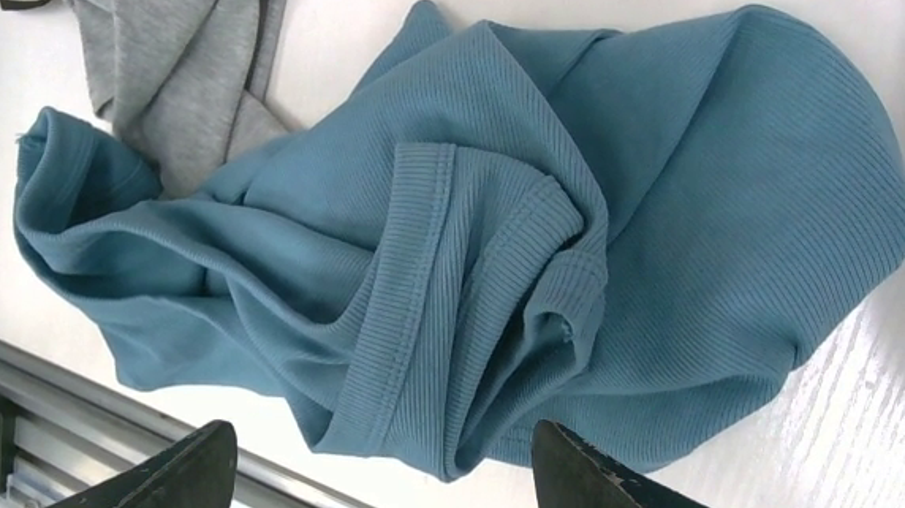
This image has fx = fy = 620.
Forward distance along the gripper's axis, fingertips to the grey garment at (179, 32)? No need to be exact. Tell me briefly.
The grey garment: 19 centimeters.
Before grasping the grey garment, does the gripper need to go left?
yes
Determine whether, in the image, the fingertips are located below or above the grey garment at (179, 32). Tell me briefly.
In the image, the fingertips are below the grey garment at (179, 32).
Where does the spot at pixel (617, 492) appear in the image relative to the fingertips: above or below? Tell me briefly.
The spot at pixel (617, 492) appears below the fingertips in the image.
